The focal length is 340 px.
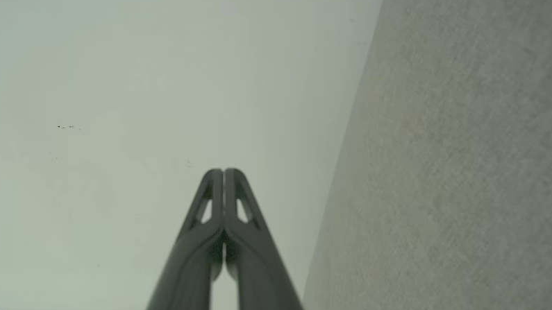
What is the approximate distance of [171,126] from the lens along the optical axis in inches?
25.12

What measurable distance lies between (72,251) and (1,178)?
23.6 cm

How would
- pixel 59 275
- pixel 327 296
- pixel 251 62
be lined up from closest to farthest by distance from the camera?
1. pixel 327 296
2. pixel 251 62
3. pixel 59 275

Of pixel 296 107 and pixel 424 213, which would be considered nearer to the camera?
pixel 424 213

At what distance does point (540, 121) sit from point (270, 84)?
492 millimetres

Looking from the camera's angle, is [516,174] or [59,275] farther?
[59,275]

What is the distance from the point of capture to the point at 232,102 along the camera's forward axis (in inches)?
25.14

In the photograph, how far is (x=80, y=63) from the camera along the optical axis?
0.558 meters

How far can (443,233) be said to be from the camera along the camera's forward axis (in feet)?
0.763

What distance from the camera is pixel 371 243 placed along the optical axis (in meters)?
0.338

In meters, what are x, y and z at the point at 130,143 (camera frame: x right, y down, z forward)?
(-0.283, -0.024, 0.628)

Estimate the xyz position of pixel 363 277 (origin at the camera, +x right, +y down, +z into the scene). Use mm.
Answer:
(87, 123, 354)

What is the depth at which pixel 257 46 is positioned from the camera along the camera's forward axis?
23.10 inches

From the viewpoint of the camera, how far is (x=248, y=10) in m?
0.551

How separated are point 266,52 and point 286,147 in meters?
0.198

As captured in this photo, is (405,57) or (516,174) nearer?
(516,174)

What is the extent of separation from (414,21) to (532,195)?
156mm

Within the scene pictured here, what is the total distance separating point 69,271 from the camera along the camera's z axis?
774 millimetres

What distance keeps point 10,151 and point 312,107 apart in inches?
23.84

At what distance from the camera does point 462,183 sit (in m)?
0.217

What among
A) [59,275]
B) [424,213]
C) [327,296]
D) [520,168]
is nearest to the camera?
[520,168]

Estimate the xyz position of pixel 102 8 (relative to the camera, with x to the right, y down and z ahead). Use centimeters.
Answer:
(-28.3, -24.2, 51.7)

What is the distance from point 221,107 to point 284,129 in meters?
0.133
